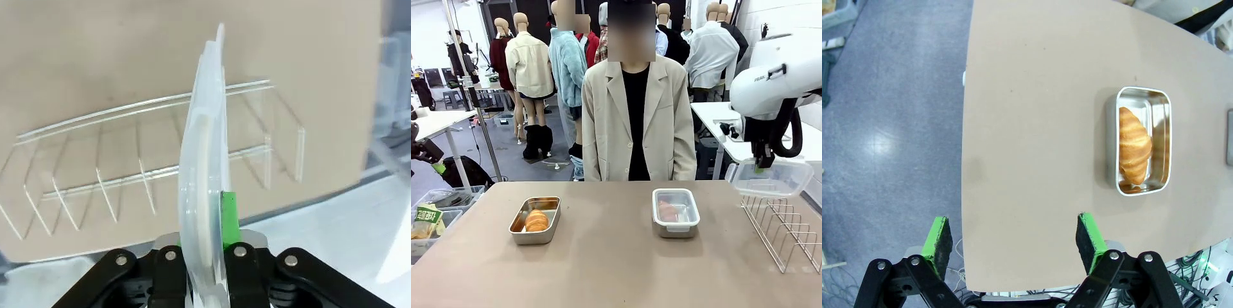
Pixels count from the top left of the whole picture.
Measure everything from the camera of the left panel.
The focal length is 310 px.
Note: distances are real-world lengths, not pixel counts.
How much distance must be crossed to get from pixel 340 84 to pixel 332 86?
11 millimetres

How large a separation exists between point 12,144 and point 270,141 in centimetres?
31.5

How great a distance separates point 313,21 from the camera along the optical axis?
0.30 metres

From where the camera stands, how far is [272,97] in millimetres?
340

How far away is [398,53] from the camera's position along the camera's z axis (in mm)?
1244

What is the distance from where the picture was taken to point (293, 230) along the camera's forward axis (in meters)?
1.62

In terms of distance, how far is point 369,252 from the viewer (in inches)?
55.73

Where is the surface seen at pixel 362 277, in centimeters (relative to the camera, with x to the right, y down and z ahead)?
(78.4, 63.7, 133.2)

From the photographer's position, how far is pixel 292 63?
0.32m

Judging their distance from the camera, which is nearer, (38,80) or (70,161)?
(38,80)

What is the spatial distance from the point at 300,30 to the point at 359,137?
18.1 cm

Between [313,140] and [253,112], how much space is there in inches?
3.78

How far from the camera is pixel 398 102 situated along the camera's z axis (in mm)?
1388

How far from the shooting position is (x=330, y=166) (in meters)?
0.41

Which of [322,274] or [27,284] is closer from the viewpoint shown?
[322,274]

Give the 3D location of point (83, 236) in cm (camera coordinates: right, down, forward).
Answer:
(-17.3, 11.6, 40.1)

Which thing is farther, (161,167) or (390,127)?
(390,127)
